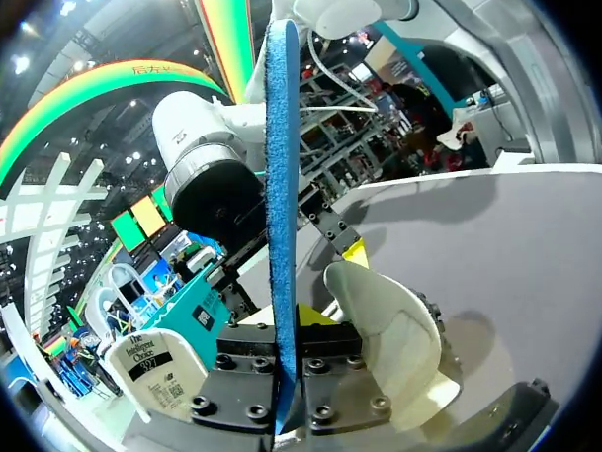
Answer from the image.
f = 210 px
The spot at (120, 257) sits 4051 mm from the camera.
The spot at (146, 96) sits 3065 mm from the camera.
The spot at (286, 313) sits 71 mm from the camera.
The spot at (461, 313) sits 134 mm from the camera.
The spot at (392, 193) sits 534 mm from the camera.
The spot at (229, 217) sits 161 mm from the camera.
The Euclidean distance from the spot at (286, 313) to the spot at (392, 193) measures 544 mm.
